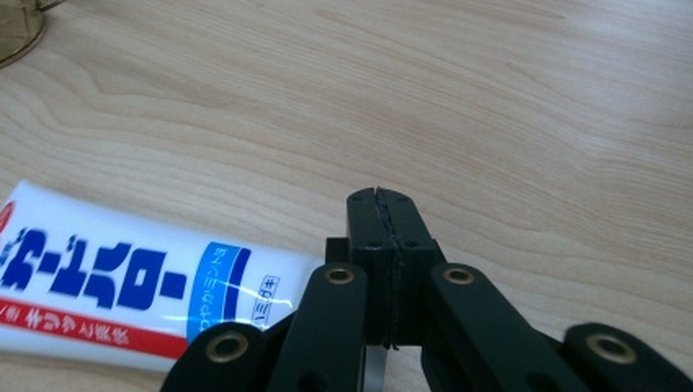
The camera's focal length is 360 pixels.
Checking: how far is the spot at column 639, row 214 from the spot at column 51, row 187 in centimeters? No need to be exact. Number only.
26
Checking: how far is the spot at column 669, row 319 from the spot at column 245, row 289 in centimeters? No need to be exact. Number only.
15
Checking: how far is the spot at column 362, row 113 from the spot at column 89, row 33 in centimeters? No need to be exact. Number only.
17
